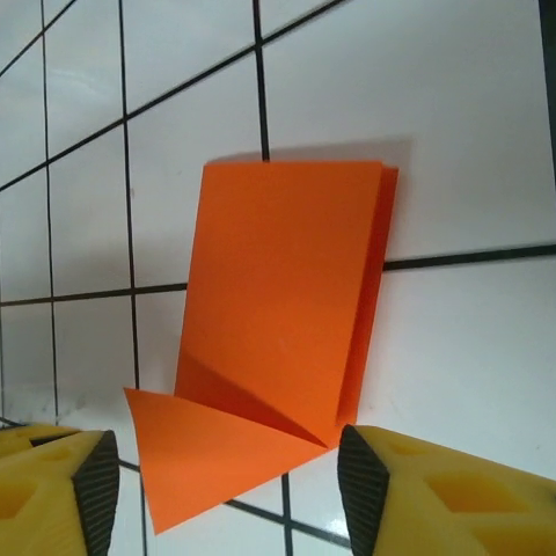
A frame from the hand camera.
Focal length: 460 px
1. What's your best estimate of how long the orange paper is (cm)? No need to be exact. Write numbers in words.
fifteen centimetres
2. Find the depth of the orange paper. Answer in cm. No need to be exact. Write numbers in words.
eighteen centimetres
